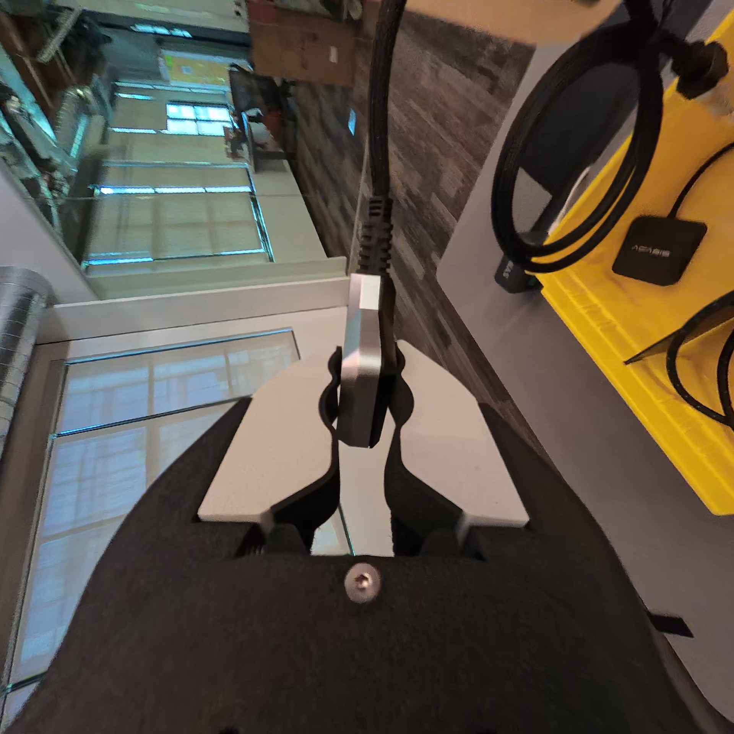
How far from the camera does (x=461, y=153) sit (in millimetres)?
1551

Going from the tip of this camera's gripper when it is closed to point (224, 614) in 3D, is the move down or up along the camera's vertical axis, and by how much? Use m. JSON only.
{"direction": "down", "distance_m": 0.045}

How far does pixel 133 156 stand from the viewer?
189.44 inches

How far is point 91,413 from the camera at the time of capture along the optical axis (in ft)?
8.587

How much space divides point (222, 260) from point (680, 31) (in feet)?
14.224

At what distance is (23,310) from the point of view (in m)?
2.243

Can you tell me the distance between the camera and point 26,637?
6.059 feet

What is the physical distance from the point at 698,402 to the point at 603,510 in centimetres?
22.8

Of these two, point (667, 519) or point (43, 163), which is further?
point (43, 163)

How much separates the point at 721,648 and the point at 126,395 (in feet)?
11.511

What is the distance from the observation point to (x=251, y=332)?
129.36 inches

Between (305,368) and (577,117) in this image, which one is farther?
(577,117)

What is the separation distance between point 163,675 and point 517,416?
1.736 meters

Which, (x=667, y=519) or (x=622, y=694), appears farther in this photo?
(x=667, y=519)

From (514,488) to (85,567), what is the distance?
120.93 inches

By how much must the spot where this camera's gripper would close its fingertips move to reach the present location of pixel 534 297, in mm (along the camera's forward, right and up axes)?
(336, 262, 100)

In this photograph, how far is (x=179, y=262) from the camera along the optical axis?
379.8 centimetres

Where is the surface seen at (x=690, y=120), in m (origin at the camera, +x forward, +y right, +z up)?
(0.247, 0.259, 0.197)

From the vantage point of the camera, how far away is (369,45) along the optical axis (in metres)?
2.210

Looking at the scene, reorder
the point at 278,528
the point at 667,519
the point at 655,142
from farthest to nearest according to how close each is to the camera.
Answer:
1. the point at 667,519
2. the point at 655,142
3. the point at 278,528

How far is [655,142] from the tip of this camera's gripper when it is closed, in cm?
19.6

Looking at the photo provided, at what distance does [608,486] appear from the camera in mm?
427

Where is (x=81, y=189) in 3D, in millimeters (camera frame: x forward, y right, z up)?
(4032, -3741, 2330)

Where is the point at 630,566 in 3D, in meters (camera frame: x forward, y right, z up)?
(0.418, 0.357, -0.271)

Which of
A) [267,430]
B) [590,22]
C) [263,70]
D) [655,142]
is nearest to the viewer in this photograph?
[267,430]

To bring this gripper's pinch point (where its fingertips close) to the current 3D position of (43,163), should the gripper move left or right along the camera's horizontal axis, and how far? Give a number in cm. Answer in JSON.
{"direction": "left", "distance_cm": 310.3}

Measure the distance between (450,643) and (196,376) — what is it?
3.358 meters
